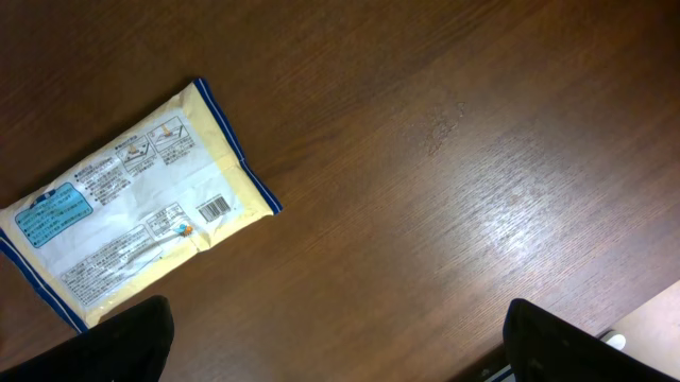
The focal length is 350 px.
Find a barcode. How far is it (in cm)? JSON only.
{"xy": [216, 208], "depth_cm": 31.0}
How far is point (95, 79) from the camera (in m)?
0.31
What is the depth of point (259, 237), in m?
0.35
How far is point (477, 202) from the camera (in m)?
0.36
